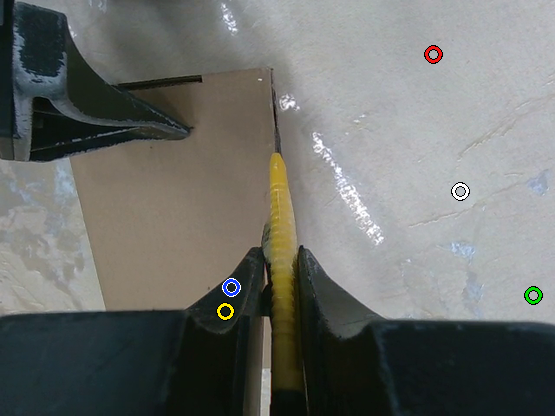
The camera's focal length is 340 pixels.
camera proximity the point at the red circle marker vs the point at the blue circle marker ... the point at the blue circle marker
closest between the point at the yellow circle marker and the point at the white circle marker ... the point at the yellow circle marker
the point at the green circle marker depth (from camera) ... 26.2 cm
